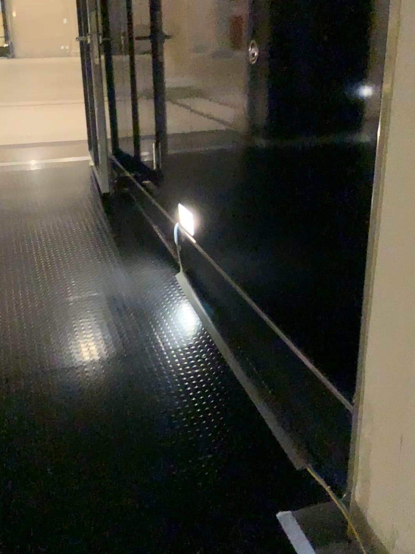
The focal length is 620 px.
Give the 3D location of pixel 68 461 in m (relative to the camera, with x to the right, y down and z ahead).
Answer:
(-0.47, 0.62, 2.09)

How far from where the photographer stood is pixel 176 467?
2080 mm

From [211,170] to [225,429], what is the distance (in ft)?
3.68

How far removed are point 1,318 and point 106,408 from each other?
2.98ft

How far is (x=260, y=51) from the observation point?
2.17m

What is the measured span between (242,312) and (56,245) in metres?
1.58

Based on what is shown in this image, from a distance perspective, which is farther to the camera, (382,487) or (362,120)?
(382,487)

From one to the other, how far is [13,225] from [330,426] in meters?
2.86

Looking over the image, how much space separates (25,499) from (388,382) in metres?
1.17

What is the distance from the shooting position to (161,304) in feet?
10.2

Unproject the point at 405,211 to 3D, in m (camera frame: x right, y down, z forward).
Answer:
(0.48, -0.16, 1.51)

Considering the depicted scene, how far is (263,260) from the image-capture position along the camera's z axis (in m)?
2.35

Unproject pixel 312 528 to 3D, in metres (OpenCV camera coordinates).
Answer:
(0.33, 0.77, 1.93)

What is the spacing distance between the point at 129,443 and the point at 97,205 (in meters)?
2.66

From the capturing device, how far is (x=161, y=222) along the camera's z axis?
150 inches

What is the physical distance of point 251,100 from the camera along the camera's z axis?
7.57 feet

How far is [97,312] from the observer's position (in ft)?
9.87

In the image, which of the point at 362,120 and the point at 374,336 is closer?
the point at 362,120

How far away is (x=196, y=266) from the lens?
3.29m

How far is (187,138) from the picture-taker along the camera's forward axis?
431cm
